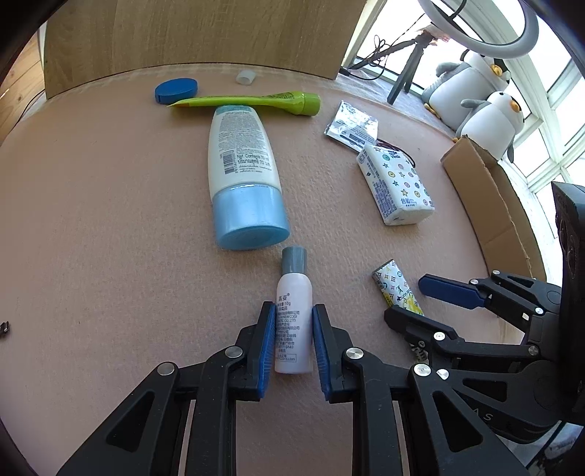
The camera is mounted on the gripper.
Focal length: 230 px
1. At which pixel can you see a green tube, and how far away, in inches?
(256, 101), 7.0 in
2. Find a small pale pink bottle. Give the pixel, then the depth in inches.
(294, 293), 4.6 in
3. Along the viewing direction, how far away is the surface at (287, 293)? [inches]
4.7 in.
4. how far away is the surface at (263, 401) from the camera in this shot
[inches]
4.1 in.
